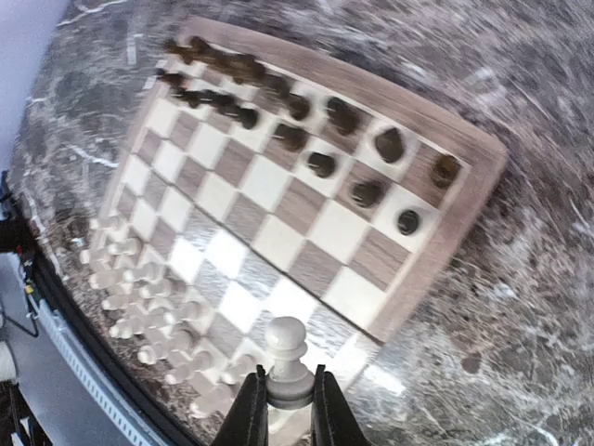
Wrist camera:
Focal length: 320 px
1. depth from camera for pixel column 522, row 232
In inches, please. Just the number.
6.7
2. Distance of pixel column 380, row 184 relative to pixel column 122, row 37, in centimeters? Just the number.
38.2
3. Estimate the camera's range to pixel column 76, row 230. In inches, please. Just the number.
14.2
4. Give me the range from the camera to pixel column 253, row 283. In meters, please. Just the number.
0.221
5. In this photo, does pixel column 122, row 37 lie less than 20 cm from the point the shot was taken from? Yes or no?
No
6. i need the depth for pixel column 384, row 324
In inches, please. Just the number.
7.3
